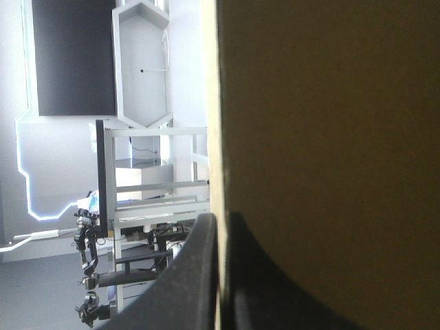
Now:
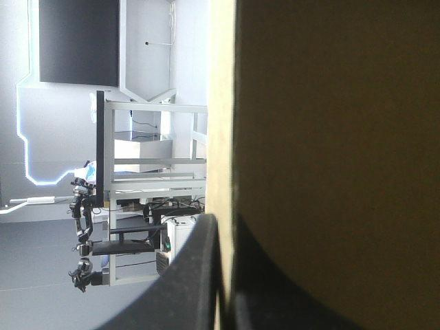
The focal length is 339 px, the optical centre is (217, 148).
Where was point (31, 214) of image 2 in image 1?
[35, 250]
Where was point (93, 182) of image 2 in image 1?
[97, 212]
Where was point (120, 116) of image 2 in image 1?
[120, 144]
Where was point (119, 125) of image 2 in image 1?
[120, 153]
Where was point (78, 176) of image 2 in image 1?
[81, 207]
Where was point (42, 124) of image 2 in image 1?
[42, 158]
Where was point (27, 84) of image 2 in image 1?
[27, 119]
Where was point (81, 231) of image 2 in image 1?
[86, 263]
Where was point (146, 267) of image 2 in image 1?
hidden
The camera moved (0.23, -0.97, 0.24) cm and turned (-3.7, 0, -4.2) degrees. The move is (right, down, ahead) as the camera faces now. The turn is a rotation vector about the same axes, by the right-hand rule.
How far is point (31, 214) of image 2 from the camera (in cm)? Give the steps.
Match in image 1: (35, 250)
Lens distortion: small
With the camera's turn undone = (35, 250) rotated by (3.7, 0, 4.2) degrees = (32, 213)
Parallax in x = 32 - 31 = 1 px, too small to triangulate
Depth by eye ~ 391.3 cm
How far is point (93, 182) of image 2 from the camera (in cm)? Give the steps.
Match in image 1: (97, 212)
Lens distortion: small
With the camera's turn undone = (97, 212) rotated by (3.7, 0, 4.2) degrees = (95, 181)
Parallax in x = 95 - 93 = 2 px, too small to triangulate
Depth by eye ~ 248.6 cm
